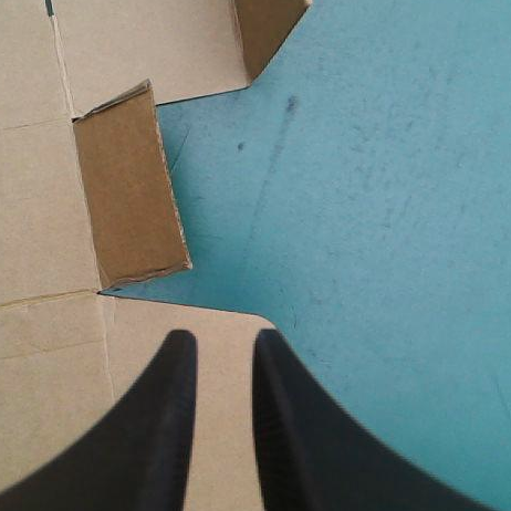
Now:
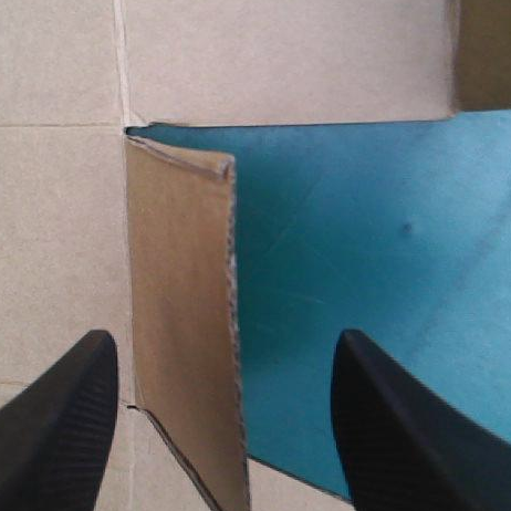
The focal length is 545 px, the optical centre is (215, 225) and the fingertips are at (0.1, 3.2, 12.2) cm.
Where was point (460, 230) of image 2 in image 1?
[265, 142]
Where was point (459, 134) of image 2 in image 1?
[254, 94]
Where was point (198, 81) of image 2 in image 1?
[113, 87]
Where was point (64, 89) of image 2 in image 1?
[30, 103]
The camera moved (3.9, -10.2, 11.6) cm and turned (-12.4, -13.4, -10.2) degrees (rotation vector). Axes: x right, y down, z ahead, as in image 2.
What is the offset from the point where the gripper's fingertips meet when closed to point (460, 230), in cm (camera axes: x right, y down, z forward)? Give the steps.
Same point in image 1: (265, 142)
Lens distortion: small
With the camera's turn undone = (265, 142) rotated by (12.4, 13.4, 10.2) degrees = (433, 31)
Disparity in y = 31 − 230 = -199 px
Pixels from centre = 31 − 225 = -194 px
Depth = (focal length × move down − pixels from centre × move ahead) / disparity = (545 × (-10.2) − (-194) × 11.6) / (-199) = (-5559 − (-2250.4)) / (-199) = -3308.6 / (-199) = 16.6 cm
Right of the camera = (x − centre x) × depth / focal length = (460 − 215) × 16.6 / 545 = 7.5 cm
Down from the camera = (y − centre y) × depth / focal length = (230 − 225) × 16.6 / 545 = 0.2 cm
Offset = (right, down, depth) − fingertips = (7.5, 0.2, 16.6) − (0.1, 3.2, 12.2) = (7.4, -3.0, 4.4) cm
If I closed now, would that point be between the fingertips? no
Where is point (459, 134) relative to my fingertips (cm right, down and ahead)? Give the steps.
Same point in image 1: (254, 94)
Lens distortion: small
With the camera's turn undone = (254, 94) rotated by (12.4, 13.4, 10.2) degrees = (433, -28)
Disparity in y = -28 − 134 = -162 px
Pixels from centre = -28 − 225 = -253 px
Depth = (focal length × move down − pixels from centre × move ahead) / disparity = (545 × (-10.2) − (-253) × 11.6) / (-162) = (-5559 − (-2934.8)) / (-162) = -2624.2 / (-162) = 16.2 cm
Right of the camera = (x − centre x) × depth / focal length = (459 − 215) × 16.2 / 545 = 7.3 cm
Down from the camera = (y − centre y) × depth / focal length = (134 − 225) × 16.2 / 545 = -2.7 cm
Offset = (right, down, depth) − fingertips = (7.3, -2.7, 16.2) − (0.1, 3.2, 12.2) = (7.2, -5.9, 4.0) cm
If I closed now, would that point be between the fingertips? no
